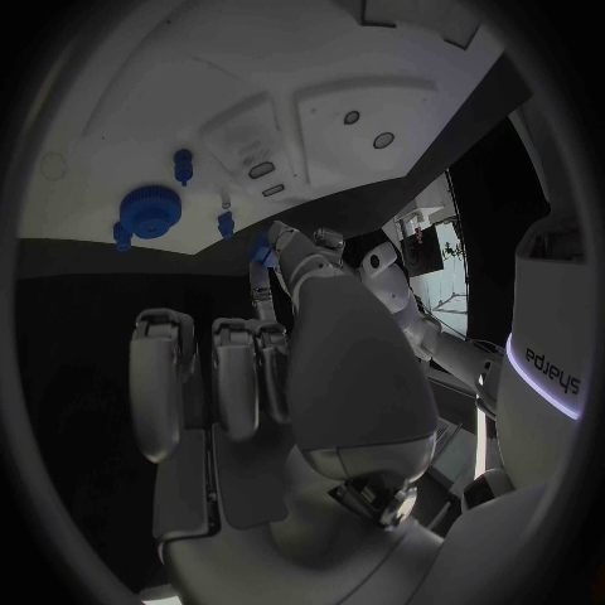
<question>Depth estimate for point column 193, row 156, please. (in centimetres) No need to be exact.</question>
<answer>Around 10 cm.</answer>
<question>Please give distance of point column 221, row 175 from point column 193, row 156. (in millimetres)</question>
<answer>Around 35 mm.</answer>
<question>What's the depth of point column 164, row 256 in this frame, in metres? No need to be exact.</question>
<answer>Around 0.24 m.</answer>
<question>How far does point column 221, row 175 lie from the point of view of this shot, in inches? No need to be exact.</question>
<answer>Around 5 in.</answer>
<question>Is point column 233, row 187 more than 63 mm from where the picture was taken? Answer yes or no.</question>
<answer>Yes.</answer>
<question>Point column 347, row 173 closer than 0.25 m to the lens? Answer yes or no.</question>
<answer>Yes.</answer>
